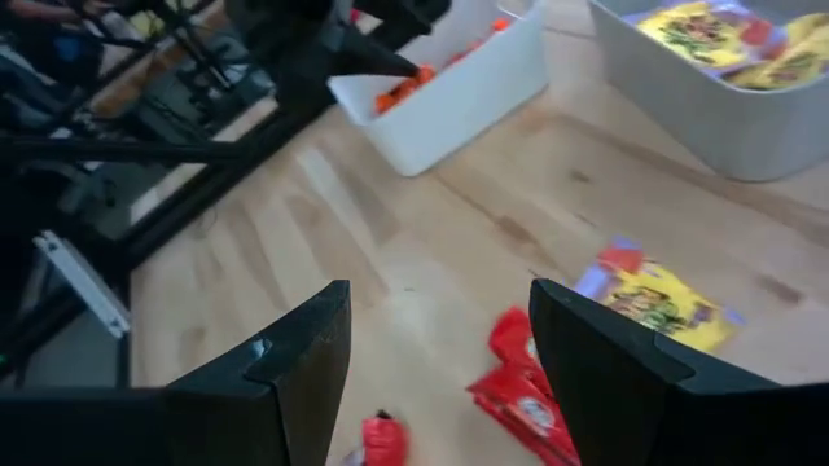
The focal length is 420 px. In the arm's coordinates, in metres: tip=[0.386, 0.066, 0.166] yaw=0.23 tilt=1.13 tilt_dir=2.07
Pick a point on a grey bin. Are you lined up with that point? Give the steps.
Grey bin: at (755, 131)
Where the gripper would land if lowered straight down: (585, 449)
Gap right in the image ≈ 0.135 m
Gap up in the image ≈ 0.136 m
Image right, in the arm's axes = (cos(yaw), sin(yaw)) = (cos(0.23), sin(0.23)) = (0.974, 0.228)
Image up, in the arm's axes = (-sin(yaw), cos(yaw)) = (-0.228, 0.974)
Move = gap right * image right + gap up * image up = 0.135 * (0.974, 0.228) + 0.136 * (-0.228, 0.974) = (0.100, 0.163) m
Target = tip + move = (0.386, 0.066) + (0.100, 0.163) = (0.486, 0.229) m
Length of the move = sqrt(0.100^2 + 0.163^2) = 0.191 m
Lined up (within 0.02 m)? 0.191 >= 0.02, so no
